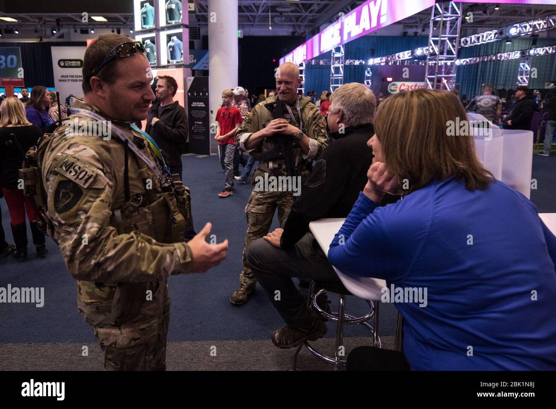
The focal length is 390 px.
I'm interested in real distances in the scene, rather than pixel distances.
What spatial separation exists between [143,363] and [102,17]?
62.7ft

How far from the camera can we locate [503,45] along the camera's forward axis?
19641mm

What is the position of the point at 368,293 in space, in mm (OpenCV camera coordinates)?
(317, 311, 1355)

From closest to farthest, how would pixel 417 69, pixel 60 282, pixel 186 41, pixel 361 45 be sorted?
pixel 60 282 < pixel 186 41 < pixel 417 69 < pixel 361 45

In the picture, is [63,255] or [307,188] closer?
[63,255]

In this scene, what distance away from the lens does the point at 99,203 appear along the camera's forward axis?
3.34 feet

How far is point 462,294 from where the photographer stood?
1021mm

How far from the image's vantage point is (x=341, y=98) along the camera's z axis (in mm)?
2102

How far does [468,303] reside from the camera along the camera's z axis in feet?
3.31

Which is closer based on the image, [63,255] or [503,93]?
[63,255]

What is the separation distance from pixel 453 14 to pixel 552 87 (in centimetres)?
900

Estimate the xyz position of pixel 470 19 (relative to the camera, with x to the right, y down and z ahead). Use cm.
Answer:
(304, -292, 609)

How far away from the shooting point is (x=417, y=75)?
32.9ft

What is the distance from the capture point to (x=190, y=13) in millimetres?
15648

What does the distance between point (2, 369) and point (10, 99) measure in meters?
2.36

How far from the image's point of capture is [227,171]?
20.1 ft

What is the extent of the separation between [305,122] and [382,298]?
1783mm

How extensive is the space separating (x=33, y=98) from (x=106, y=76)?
168 inches

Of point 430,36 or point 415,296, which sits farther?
point 430,36

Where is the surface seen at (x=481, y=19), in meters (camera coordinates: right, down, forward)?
(9.25, -8.42, 17.55)

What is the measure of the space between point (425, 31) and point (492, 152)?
22.5 m

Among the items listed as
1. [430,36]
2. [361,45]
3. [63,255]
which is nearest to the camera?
[63,255]

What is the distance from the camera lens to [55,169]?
3.37ft
